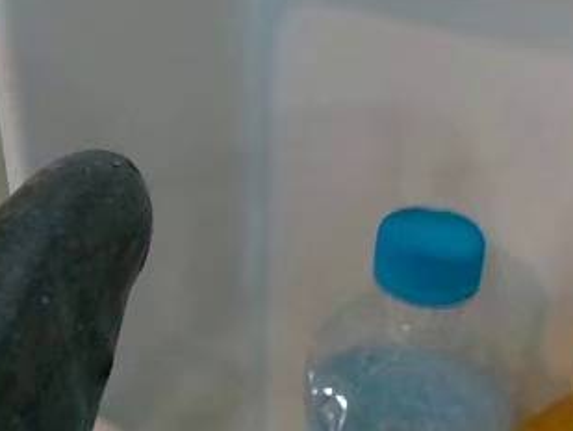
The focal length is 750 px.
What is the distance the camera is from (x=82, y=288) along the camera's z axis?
0.255ft

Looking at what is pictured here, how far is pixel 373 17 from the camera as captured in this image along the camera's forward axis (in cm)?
24.1

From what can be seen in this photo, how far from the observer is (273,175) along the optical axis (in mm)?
293

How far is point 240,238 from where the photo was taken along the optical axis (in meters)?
0.304

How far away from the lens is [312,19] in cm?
25.6

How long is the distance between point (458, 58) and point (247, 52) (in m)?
0.081

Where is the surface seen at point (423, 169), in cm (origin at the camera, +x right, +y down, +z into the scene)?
(4.6, -1.6, 25.2)

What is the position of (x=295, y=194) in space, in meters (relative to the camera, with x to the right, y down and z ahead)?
(0.004, -0.009, 0.291)

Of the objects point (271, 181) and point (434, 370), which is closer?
point (434, 370)

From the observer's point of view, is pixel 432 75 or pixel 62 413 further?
pixel 432 75

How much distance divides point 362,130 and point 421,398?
97 mm

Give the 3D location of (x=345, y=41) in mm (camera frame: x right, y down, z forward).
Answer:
(20, -59, 252)

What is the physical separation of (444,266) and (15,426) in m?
0.146

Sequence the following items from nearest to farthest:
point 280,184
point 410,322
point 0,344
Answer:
point 0,344
point 410,322
point 280,184

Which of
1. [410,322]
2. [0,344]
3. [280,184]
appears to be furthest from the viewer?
[280,184]

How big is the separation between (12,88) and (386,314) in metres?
0.119

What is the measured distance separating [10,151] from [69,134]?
17 millimetres

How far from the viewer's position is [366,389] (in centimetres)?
21.0

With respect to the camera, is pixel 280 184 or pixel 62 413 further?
pixel 280 184

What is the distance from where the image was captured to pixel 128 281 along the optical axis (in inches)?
3.68

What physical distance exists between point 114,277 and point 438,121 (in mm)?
174

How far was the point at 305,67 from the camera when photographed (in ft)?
0.873

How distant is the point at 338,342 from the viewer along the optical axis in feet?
0.708
